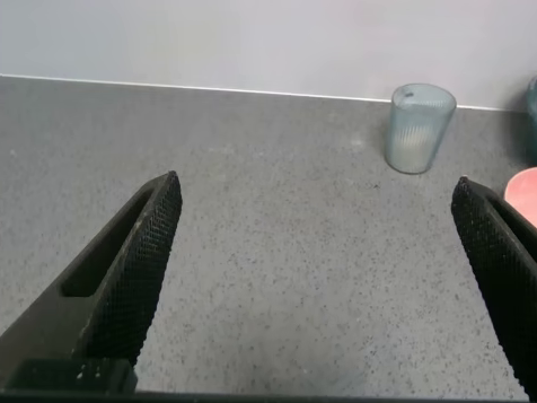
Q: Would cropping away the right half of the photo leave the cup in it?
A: no
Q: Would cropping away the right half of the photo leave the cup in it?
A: no
